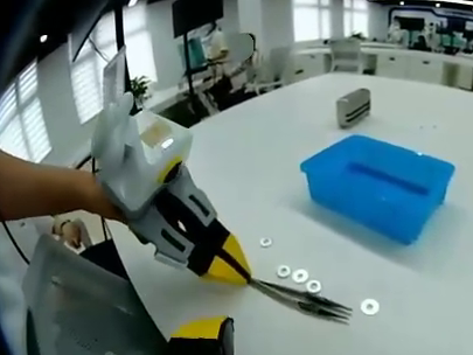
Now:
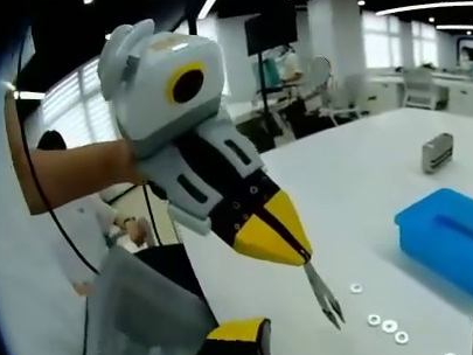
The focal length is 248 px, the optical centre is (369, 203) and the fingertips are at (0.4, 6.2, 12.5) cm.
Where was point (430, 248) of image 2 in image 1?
[341, 194]
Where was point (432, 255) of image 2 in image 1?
[343, 200]
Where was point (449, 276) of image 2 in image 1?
[361, 219]
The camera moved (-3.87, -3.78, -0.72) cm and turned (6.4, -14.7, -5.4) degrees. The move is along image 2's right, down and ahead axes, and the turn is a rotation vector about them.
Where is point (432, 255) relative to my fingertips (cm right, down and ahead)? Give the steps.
In image 1: (343, 200)
Lens distortion: too large to triangulate
Depth ~ 29.8 cm
Right of the camera ~ 7.9 cm
Down from the camera ~ 6.4 cm
From the fingertips = (right, down, depth) - fingertips = (7.9, 6.4, 29.8) - (0.4, 6.2, 12.5) = (7.5, 0.2, 17.3) cm
Between the fingers? no
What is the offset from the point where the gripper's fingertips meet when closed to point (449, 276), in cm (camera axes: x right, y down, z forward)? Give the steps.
In image 1: (361, 219)
Lens distortion: too large to triangulate
Depth ~ 28.9 cm
Right of the camera ~ 9.9 cm
Down from the camera ~ 9.1 cm
From the fingertips = (right, down, depth) - fingertips = (9.9, 9.1, 28.9) - (0.4, 6.2, 12.5) = (9.5, 2.9, 16.4) cm
Between the fingers? no
